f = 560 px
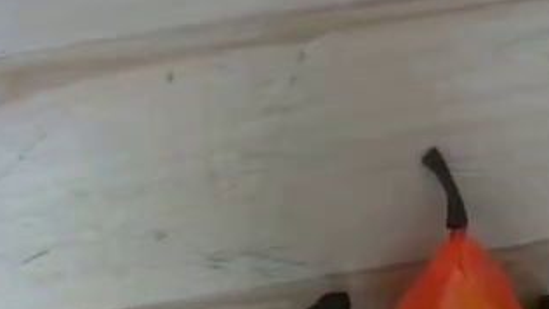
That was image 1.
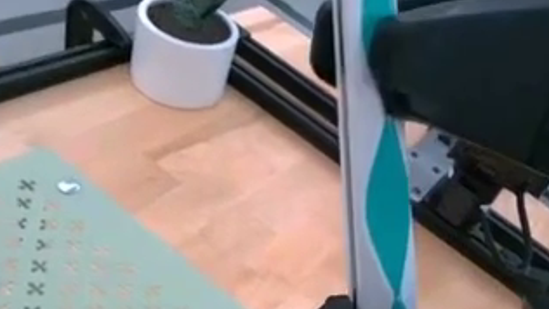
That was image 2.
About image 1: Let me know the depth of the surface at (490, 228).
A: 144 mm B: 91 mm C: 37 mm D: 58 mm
B: 91 mm
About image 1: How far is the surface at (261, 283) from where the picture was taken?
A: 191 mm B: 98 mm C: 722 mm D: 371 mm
B: 98 mm
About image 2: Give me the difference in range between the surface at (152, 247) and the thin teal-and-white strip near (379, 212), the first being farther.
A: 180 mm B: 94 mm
A: 180 mm
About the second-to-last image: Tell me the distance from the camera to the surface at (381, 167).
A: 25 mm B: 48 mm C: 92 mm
C: 92 mm
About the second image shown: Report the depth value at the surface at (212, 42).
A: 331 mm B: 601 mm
B: 601 mm
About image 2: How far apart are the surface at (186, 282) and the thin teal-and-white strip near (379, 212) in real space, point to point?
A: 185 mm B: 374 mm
A: 185 mm
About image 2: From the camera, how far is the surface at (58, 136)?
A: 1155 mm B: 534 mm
B: 534 mm
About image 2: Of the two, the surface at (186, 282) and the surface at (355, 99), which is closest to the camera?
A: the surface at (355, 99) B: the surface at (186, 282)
A: the surface at (355, 99)
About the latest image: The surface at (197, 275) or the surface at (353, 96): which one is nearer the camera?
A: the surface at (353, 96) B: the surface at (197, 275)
A: the surface at (353, 96)
